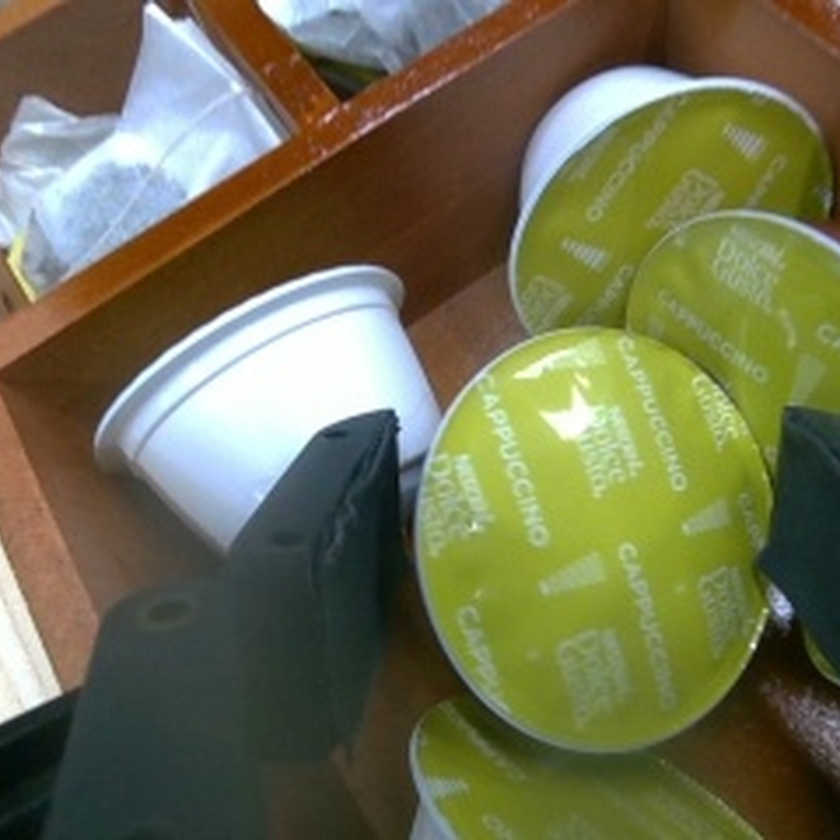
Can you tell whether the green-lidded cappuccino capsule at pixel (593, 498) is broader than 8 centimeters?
no
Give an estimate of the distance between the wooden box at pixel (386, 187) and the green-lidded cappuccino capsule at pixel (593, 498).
~6.1 centimeters
